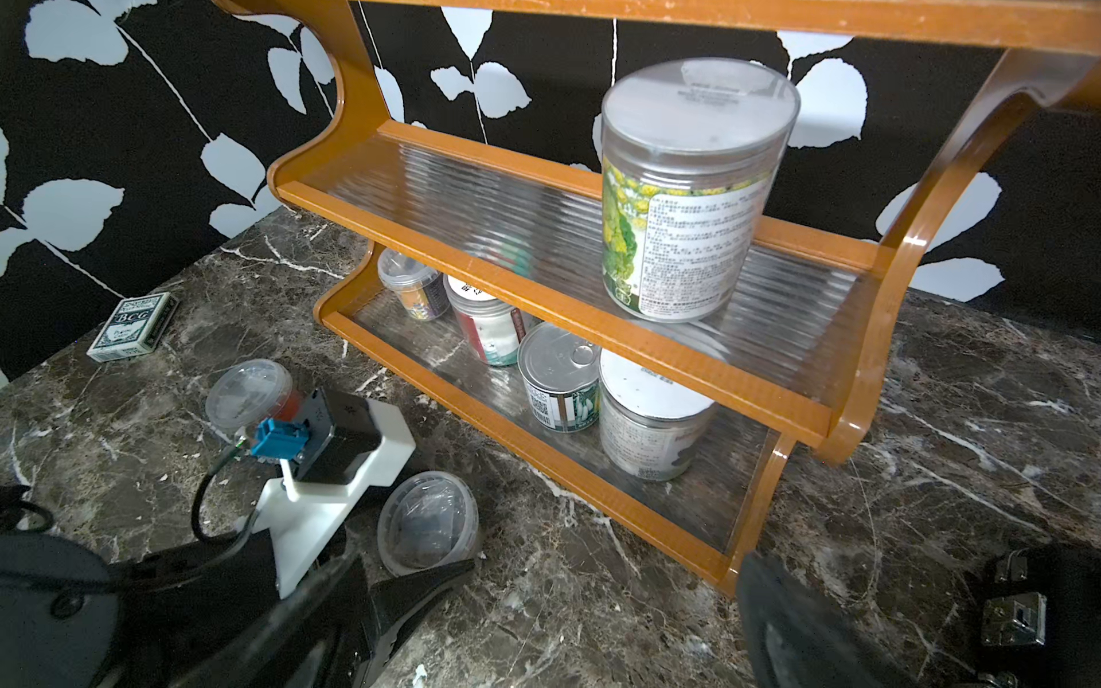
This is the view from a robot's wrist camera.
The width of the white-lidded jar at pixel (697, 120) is 74 millimetres.
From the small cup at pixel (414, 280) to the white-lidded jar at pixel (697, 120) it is 308 millimetres.
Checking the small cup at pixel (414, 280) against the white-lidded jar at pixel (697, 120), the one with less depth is the white-lidded jar.
